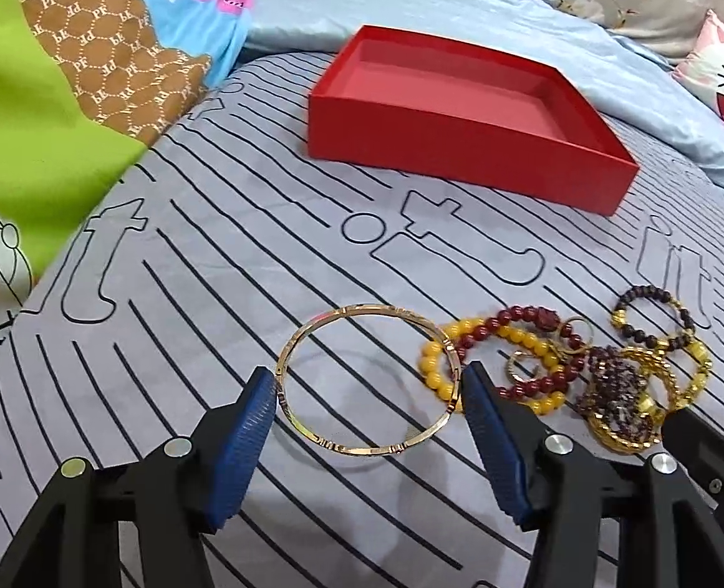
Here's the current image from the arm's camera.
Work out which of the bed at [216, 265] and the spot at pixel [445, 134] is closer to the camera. bed at [216, 265]
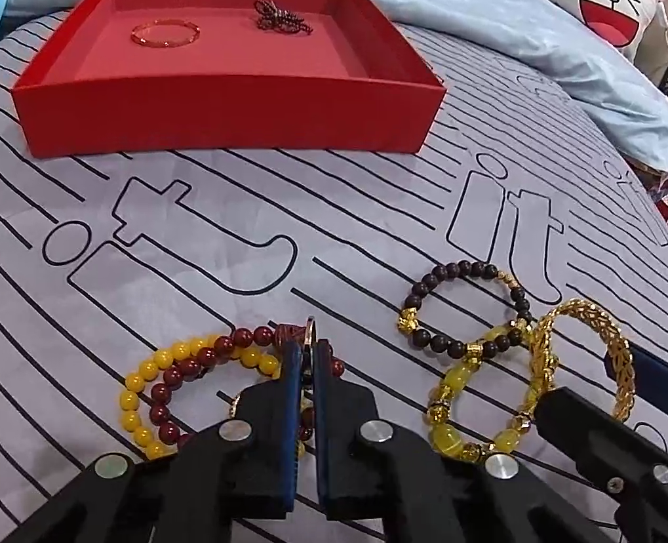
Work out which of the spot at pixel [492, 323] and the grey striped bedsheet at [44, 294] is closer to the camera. grey striped bedsheet at [44, 294]
